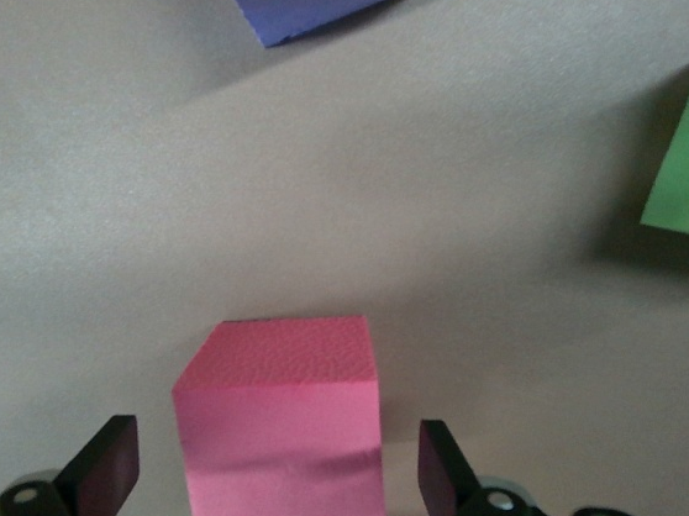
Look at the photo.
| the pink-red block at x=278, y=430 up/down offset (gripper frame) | 0.018 m up. |
